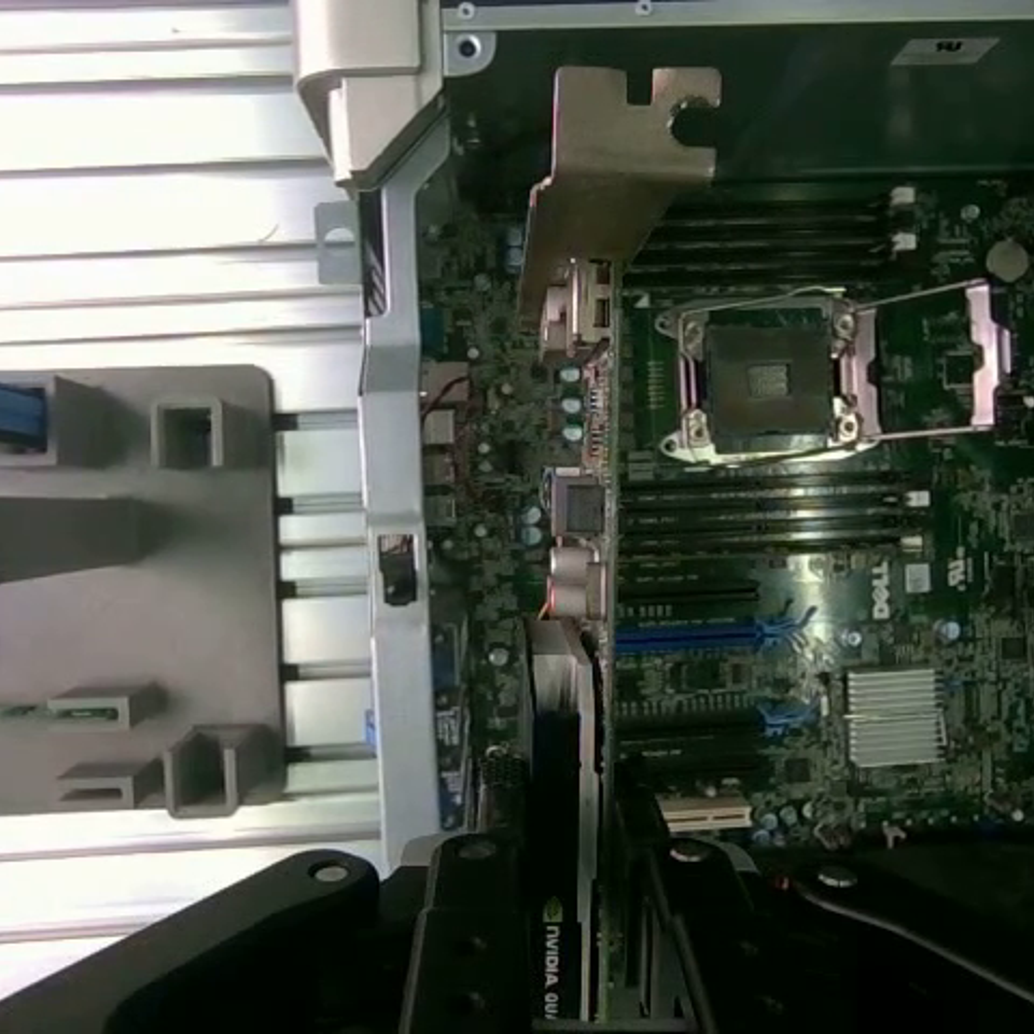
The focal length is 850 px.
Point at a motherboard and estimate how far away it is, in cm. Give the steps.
Location: (815, 421)
Endpoints: (736, 191), (757, 848)
Span in pixels = √((757 - 736)² + (848 - 191)²) = 657 px
Real span ≈ 30.2 cm
Distance from the camera = focal length · real span / span in pixels = 850 · 30.2 / 657 = 39.1 cm
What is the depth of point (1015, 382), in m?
0.393
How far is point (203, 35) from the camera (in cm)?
39.5
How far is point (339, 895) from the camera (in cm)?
9.4
